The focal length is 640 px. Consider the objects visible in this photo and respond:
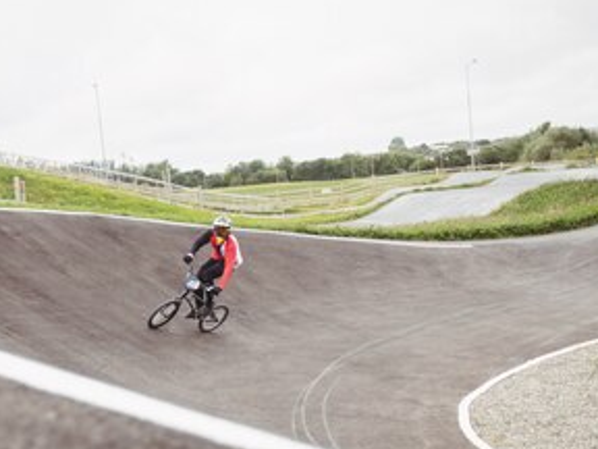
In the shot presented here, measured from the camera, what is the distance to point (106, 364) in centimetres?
1163

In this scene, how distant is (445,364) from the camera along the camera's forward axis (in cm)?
1421

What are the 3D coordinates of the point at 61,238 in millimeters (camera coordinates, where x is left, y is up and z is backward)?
(7077, -423, -18388)

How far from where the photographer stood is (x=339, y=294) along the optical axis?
20992mm

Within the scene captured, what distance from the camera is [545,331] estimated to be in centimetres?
1717

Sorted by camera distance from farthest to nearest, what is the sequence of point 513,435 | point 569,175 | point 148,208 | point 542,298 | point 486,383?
point 569,175 > point 148,208 > point 542,298 > point 486,383 > point 513,435

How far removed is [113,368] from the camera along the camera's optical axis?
453 inches

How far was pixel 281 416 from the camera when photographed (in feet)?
33.9

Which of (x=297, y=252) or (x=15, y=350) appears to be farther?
(x=297, y=252)

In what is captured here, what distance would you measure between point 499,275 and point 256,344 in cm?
1303

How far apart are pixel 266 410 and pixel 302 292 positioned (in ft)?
32.3

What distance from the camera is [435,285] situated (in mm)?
23116

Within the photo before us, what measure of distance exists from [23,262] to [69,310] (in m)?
2.82

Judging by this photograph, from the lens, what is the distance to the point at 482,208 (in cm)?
4186

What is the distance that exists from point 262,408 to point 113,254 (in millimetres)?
9719

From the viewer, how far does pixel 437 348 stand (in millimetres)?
15619

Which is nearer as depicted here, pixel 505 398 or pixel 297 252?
pixel 505 398

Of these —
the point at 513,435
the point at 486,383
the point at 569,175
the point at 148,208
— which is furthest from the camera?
the point at 569,175

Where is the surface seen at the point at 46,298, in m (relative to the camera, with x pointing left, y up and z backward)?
(5.92, -1.74, -14.35)

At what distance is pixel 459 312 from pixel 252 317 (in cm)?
654

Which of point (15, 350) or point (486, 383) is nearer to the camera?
point (15, 350)

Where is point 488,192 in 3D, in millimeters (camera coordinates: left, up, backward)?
(-12782, 1986, -45098)

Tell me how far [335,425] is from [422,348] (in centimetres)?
595
